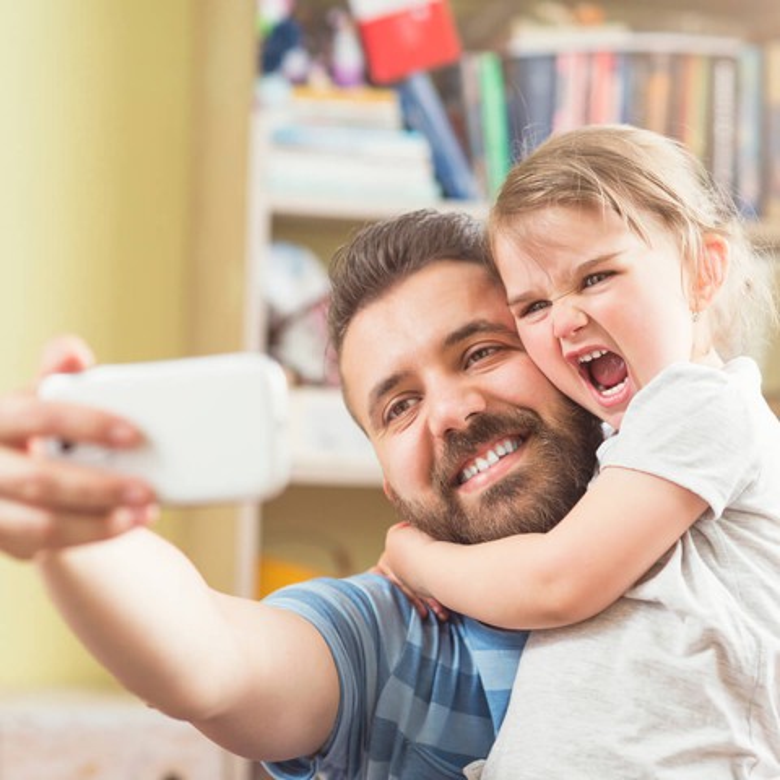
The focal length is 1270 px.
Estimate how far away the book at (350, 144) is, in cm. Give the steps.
Edge pixels: (271, 132), (429, 148)
Actual size ≈ 31.4 cm
Apparent size = sqrt((429 - 271)^2 + (148 - 132)^2) = 159 px
Distance = focal length * actual size / apparent size = 1270 * 31.4 / 159 = 250.8 cm
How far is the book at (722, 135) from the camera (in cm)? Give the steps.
Edge pixels: (724, 58), (723, 192)
Actual size ≈ 28.0 cm
Apparent size = sqrt((724 - 723)^2 + (192 - 58)^2) = 134 px
Distance = focal length * actual size / apparent size = 1270 * 28.0 / 134 = 265.4 cm
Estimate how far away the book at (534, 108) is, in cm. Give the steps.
Edge pixels: (511, 57), (516, 161)
Actual size ≈ 21.1 cm
Apparent size = sqrt((516 - 511)^2 + (161 - 57)^2) = 104 px
Distance = focal length * actual size / apparent size = 1270 * 21.1 / 104 = 257.7 cm
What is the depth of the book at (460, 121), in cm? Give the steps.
Edge pixels: (436, 71), (485, 194)
Actual size ≈ 27.3 cm
Apparent size = sqrt((485 - 436)^2 + (194 - 71)^2) = 132 px
Distance = focal length * actual size / apparent size = 1270 * 27.3 / 132 = 262.7 cm
